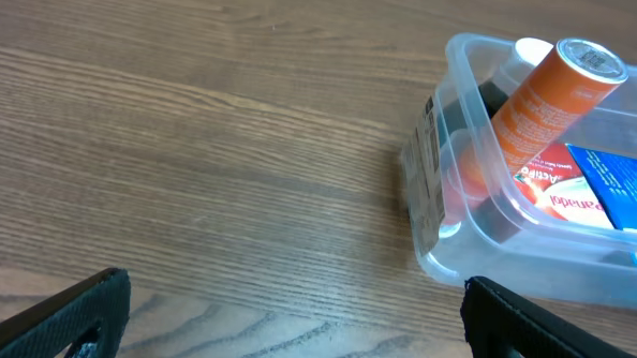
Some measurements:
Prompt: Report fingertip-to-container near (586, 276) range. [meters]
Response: 0.202 m, roughly.

